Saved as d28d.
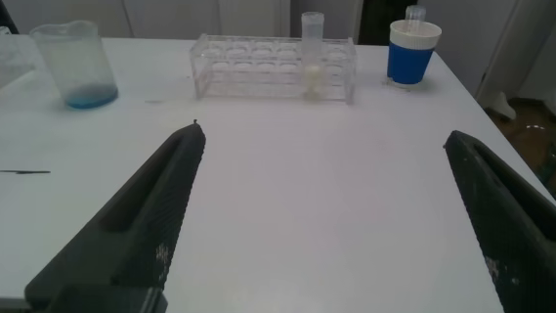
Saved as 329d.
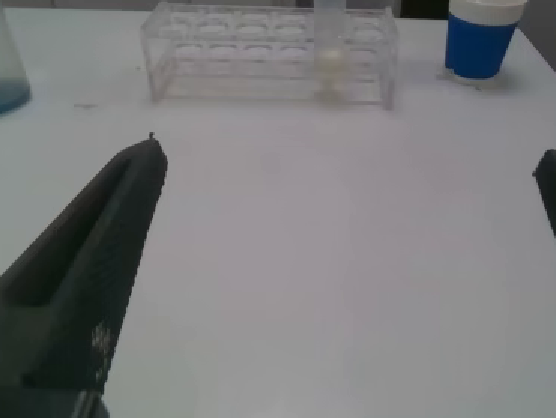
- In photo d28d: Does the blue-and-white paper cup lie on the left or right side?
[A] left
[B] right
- [B]
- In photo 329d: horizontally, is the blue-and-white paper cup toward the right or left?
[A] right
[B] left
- [A]
